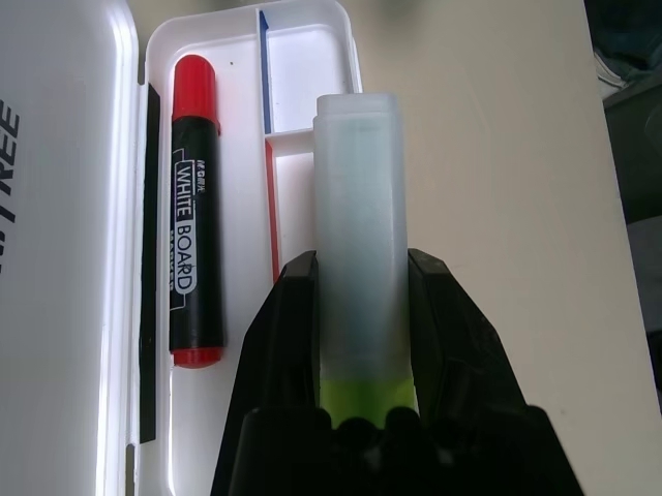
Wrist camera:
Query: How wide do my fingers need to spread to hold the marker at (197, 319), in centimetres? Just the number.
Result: 1.7
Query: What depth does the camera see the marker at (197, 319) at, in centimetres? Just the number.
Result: 13.7
